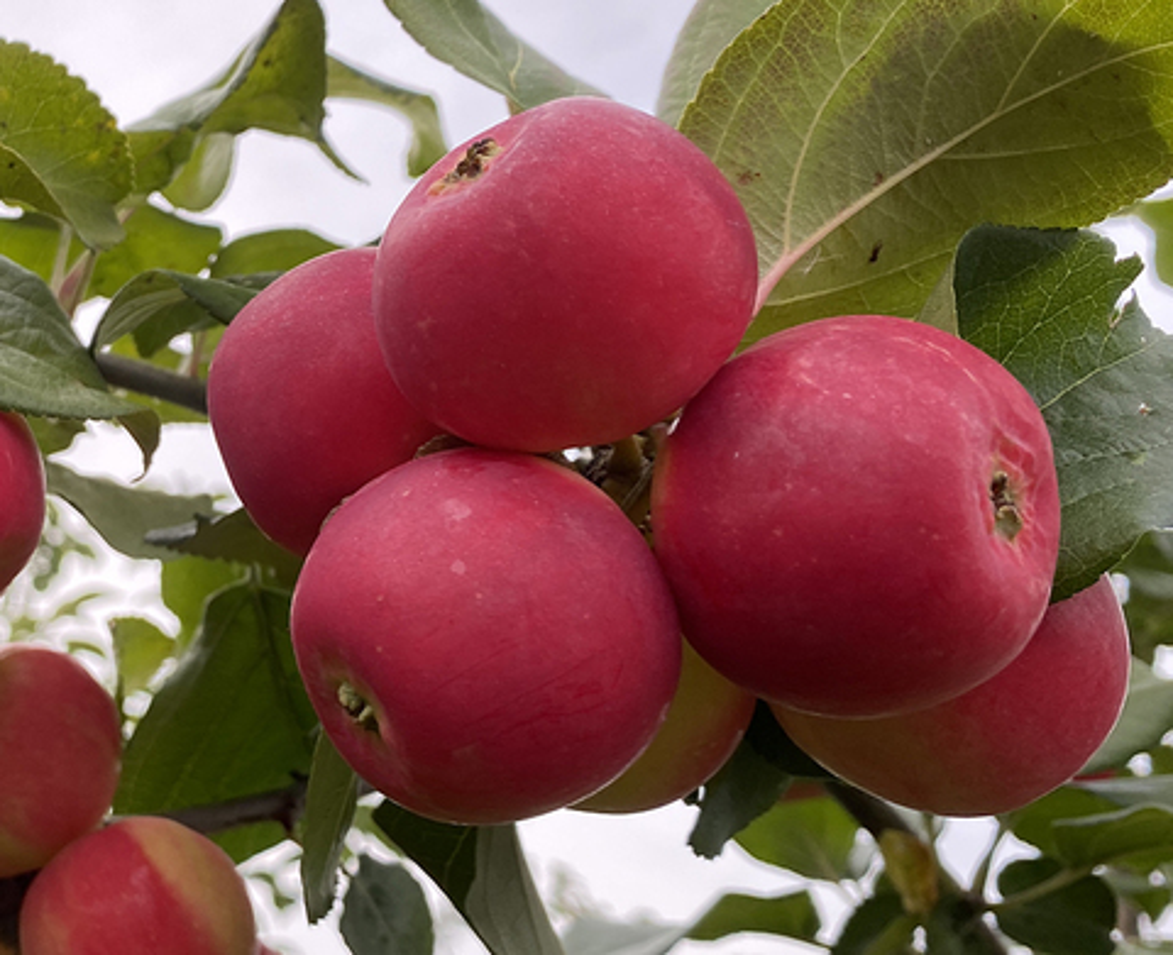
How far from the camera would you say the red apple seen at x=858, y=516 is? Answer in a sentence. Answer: It's roughly 26.5 centimeters from the lens.
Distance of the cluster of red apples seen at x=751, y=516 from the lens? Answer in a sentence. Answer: It's 27.1 centimeters away.
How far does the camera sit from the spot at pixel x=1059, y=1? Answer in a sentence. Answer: It's 30.3 centimeters away.
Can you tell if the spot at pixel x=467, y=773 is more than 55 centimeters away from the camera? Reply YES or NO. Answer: NO
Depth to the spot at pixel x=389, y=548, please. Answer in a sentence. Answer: I'd estimate 26.9 centimeters.
